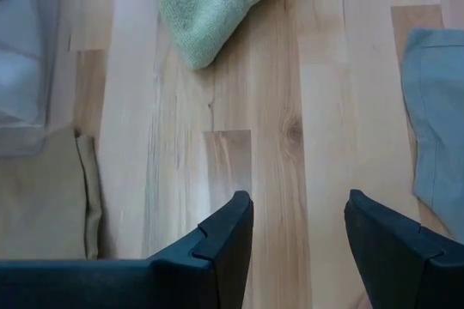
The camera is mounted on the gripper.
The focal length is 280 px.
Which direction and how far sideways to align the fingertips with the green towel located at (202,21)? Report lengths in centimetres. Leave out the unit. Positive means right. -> -6.7
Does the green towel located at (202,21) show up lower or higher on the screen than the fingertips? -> higher
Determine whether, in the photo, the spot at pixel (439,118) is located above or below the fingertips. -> above
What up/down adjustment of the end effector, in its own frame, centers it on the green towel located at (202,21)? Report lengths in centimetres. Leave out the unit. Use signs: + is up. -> 8.3
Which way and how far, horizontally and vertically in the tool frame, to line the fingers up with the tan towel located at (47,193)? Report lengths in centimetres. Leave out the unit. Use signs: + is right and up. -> [-18.9, -4.6]
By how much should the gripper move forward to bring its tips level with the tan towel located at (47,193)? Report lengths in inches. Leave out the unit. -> 3.9
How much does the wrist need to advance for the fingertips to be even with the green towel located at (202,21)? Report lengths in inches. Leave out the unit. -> 5.9
